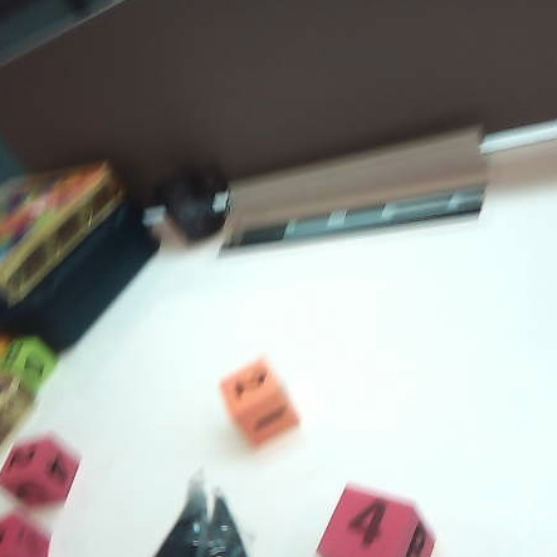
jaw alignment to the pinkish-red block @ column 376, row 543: Right 7.5 cm, then down 23.6 cm
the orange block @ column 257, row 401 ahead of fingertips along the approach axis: 30.5 cm
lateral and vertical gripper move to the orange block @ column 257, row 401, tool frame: Left 0.2 cm, then down 25.9 cm
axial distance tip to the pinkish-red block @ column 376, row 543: 15.7 cm
